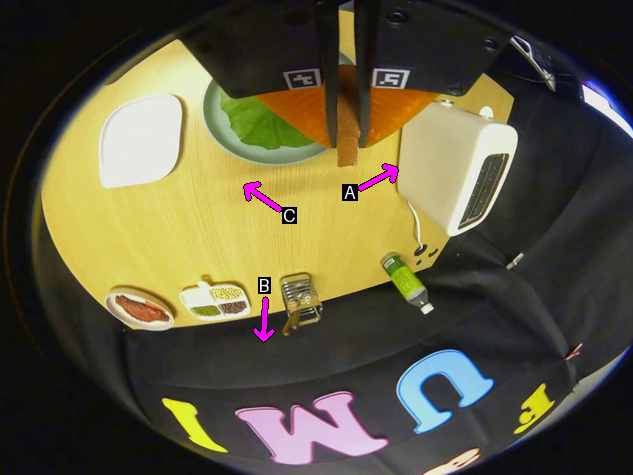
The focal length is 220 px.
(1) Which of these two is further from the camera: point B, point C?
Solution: point B
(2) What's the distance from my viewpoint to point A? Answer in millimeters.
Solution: 367 mm
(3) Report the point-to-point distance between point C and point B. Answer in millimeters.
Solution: 525 mm
